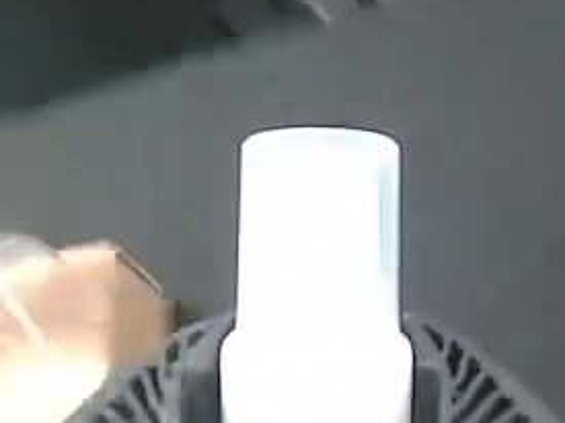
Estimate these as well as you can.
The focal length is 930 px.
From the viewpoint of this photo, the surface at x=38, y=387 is 17.4 in away.
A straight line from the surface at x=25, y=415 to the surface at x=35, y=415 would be 0.2 in long.
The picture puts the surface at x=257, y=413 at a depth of 4.6 in.
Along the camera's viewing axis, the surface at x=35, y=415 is 17.1 in out.
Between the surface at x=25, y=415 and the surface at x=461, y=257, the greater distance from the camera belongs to the surface at x=25, y=415.
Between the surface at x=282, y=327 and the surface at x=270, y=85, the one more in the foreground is the surface at x=282, y=327.
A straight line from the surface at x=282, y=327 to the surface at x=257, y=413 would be 0.4 in long.
